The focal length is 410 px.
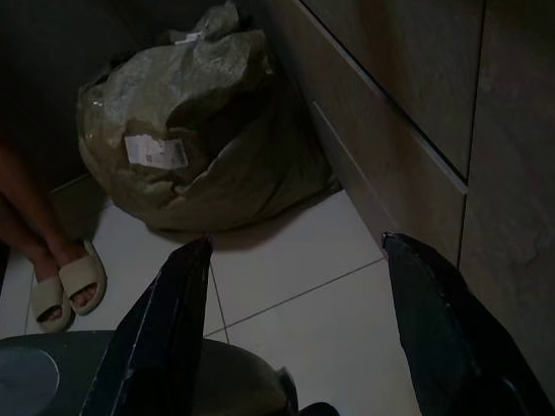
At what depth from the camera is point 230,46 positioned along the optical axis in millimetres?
776

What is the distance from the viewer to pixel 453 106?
0.863ft

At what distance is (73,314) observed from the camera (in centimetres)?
111.4

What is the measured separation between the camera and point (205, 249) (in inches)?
3.94

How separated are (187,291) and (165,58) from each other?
81.6cm

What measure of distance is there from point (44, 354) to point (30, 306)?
1.164m

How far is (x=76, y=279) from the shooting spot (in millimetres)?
1119

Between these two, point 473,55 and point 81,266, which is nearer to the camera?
point 473,55

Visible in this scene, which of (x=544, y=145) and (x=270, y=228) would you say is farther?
(x=270, y=228)

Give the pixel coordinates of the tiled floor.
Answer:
(276, 275)

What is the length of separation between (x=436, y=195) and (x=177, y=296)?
1.093 feet

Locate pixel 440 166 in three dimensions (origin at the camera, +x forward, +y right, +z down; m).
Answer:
(0.330, 0.130, -0.033)

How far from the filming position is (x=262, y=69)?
2.629 ft

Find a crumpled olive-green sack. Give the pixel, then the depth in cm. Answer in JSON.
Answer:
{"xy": [196, 124], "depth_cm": 80.1}

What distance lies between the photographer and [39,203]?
1108mm

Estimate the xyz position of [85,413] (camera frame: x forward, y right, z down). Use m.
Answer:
(0.062, -0.029, 0.031)

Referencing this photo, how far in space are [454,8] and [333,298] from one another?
0.749 meters

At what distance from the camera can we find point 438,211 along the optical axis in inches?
15.17

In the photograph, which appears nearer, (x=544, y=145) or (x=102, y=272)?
(x=544, y=145)
